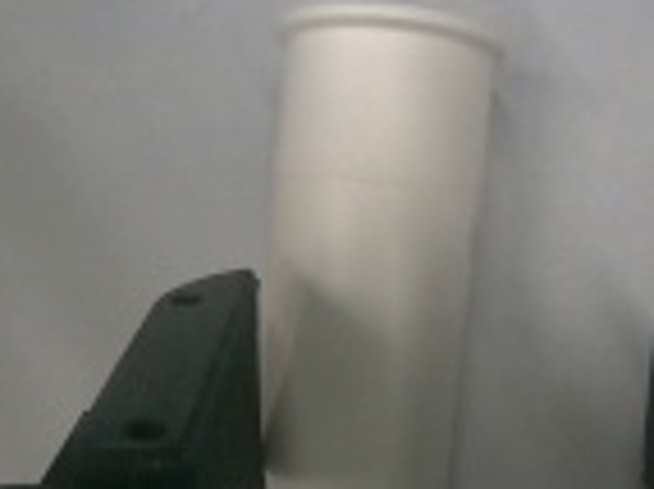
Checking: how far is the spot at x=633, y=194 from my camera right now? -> About 11.9 centimetres
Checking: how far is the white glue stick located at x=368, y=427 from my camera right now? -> About 10.5 centimetres
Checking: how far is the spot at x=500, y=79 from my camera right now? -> About 12.6 centimetres
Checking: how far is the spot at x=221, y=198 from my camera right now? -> About 13.8 centimetres
